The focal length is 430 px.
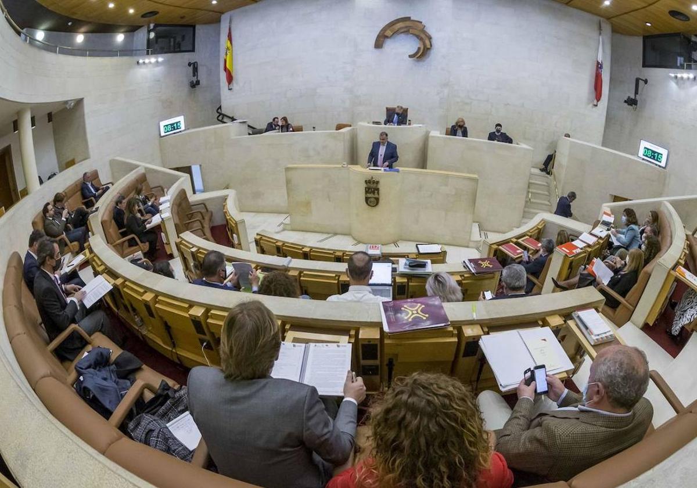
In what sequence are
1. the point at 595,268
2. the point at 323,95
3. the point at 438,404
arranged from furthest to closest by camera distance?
the point at 323,95 > the point at 595,268 > the point at 438,404

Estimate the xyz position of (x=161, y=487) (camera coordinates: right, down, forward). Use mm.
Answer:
(-654, 851, 1517)

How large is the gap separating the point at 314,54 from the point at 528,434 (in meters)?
12.8

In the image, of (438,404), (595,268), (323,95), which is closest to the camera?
(438,404)

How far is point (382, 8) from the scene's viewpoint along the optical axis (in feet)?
40.2

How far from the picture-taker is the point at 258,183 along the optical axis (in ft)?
37.0

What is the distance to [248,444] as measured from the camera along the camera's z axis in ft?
5.42

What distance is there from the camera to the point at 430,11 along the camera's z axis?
1198cm

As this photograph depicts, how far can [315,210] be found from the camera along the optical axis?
9.18 m

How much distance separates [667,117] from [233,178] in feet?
35.7

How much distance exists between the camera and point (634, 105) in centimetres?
1175

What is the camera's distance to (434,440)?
4.32 feet

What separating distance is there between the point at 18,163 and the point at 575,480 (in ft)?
35.2

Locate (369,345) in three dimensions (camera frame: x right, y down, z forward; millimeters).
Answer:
(129, 616, 2633)

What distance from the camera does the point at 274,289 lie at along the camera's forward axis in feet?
9.66

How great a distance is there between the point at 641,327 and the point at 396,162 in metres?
7.15

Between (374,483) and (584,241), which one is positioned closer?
(374,483)

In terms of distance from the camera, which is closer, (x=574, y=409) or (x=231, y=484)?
(x=231, y=484)

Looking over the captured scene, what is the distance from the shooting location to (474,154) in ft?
33.3

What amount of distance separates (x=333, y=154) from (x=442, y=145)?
274 cm

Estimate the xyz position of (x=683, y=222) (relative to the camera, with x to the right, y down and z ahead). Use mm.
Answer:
(6136, -398, 7926)

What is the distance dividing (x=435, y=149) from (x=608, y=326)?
8.39 metres

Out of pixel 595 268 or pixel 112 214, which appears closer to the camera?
pixel 595 268
